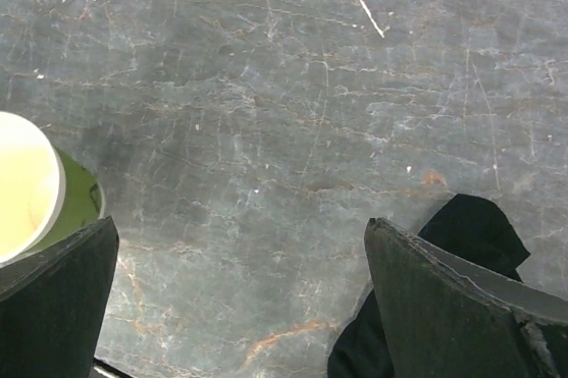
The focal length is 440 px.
What forward distance along the gripper's axis separates the fingertips from the black cloth @ (467,229)? Measure in centimetres. Answer: 9.9 cm
What is the distance that the fingertips are from the top lidless paper cup @ (4,196)? Measure in centimetres. Answer: 21.2 cm
gripper to the black cloth @ (467,229): go left or go right? Answer: right
